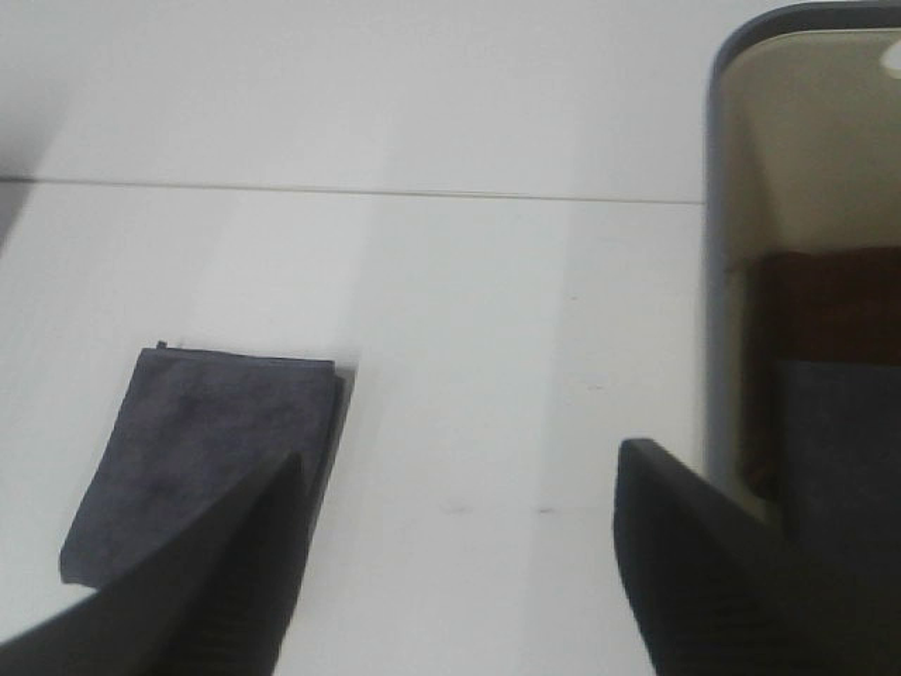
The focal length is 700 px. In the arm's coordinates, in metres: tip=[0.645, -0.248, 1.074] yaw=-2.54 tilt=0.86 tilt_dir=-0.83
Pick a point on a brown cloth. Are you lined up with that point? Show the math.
Brown cloth: at (821, 306)
Going straight down, the gripper lands at: (527, 627)
Offset right in the picture: about 0.190 m
Offset up in the picture: about 0.176 m
Picture right, in the arm's axes = (cos(yaw), sin(yaw)) = (cos(-2.54), sin(-2.54)) = (-0.824, -0.566)
Picture up, in the arm's axes = (-sin(yaw), cos(yaw)) = (0.566, -0.824)
Move = offset right * picture right + offset up * picture up = 0.190 * (-0.824, -0.566) + 0.176 * (0.566, -0.824) = (-0.057, -0.253) m
Goal = tip + move = (0.645, -0.248) + (-0.057, -0.253) = (0.588, -0.501) m
Distance to move = sqrt((-0.057)^2 + (-0.253)^2) = 0.259 m
Lined up (within 0.02 m)? 0.259 >= 0.02, so no
